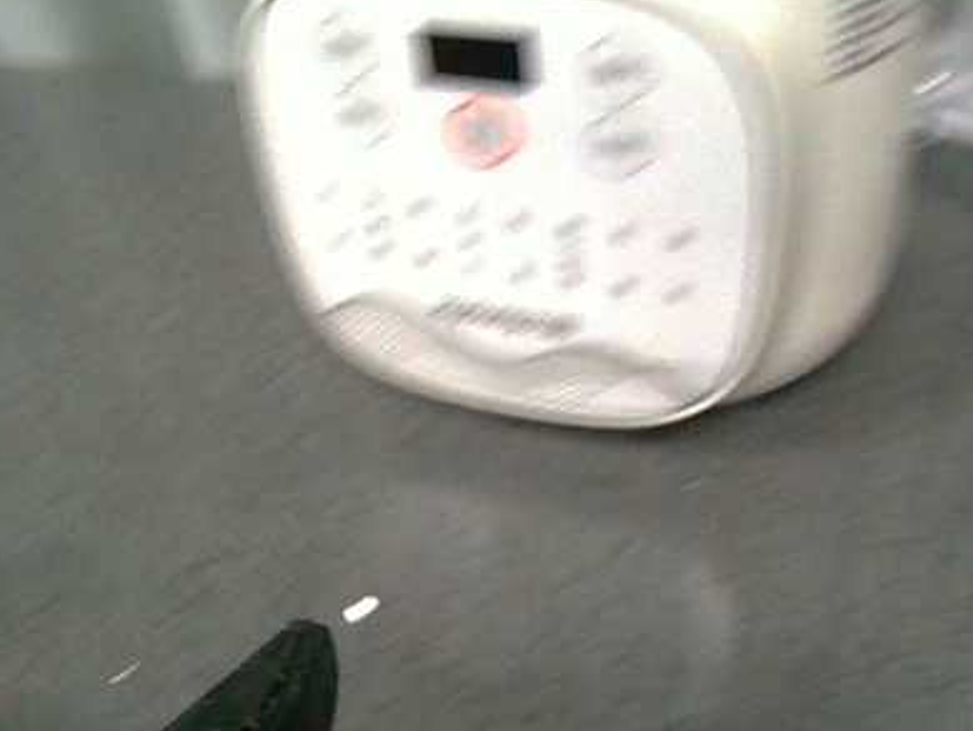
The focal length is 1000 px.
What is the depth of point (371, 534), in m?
0.296
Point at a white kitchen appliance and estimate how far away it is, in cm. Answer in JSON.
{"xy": [584, 68], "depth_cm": 22.3}
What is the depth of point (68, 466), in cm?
33.0
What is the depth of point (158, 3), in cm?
57.4
